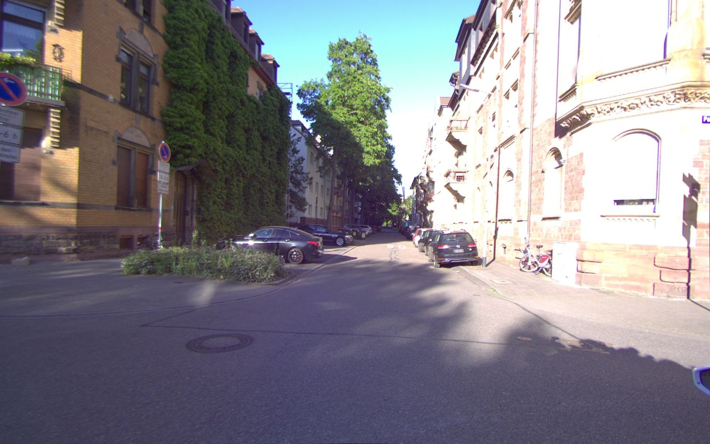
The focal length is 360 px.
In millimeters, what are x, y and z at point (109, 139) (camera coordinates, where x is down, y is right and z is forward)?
(-2773, -8419, 12345)

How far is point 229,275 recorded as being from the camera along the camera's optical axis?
370 inches

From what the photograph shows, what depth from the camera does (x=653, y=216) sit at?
872 centimetres

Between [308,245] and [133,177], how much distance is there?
7.06 m

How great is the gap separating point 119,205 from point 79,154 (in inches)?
88.9

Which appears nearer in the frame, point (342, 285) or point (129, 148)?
point (342, 285)

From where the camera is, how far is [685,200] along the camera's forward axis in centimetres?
847

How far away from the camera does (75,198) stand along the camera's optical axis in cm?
1115

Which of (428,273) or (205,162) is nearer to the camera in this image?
(428,273)

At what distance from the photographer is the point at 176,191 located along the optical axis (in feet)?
56.0

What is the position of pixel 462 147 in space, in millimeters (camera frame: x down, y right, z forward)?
(-5517, 7760, 26889)

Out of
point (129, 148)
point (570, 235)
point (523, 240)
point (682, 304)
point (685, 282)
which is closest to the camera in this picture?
point (682, 304)

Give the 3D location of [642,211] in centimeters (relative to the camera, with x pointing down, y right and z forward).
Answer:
(-30, 691, 883)

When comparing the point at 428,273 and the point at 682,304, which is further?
the point at 428,273

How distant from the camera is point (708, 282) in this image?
8.43 m

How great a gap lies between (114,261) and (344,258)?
8324 millimetres

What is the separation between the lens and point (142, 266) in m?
9.66

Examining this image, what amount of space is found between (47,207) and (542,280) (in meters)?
14.4

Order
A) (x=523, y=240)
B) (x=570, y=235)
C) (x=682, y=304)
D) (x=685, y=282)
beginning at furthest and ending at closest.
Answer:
(x=523, y=240)
(x=570, y=235)
(x=685, y=282)
(x=682, y=304)

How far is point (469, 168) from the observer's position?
24792mm

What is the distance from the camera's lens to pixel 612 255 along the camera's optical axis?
9294 mm

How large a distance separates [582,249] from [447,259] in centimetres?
670

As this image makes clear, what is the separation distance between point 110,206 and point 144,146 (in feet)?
9.51
